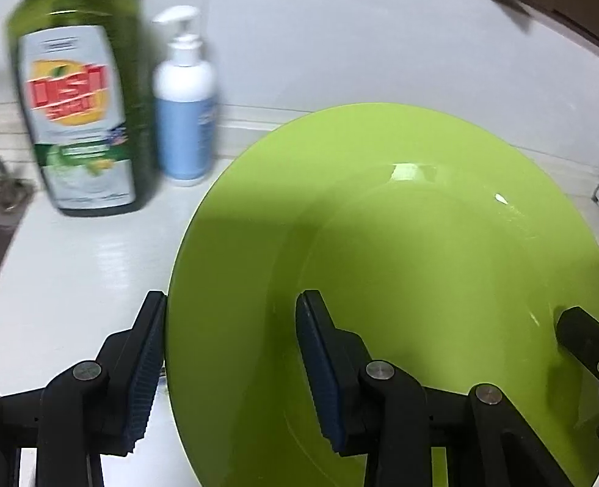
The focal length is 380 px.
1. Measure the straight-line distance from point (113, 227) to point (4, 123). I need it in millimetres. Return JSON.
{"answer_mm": 217}
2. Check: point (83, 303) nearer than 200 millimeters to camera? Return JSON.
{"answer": false}
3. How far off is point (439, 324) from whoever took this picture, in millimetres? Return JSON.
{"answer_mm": 143}
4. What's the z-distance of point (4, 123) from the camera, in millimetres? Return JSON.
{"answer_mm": 334}
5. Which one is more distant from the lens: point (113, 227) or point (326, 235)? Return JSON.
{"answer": "point (113, 227)"}
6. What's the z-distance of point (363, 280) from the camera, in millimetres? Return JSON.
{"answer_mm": 150}
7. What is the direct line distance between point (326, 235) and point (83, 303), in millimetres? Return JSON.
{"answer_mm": 232}
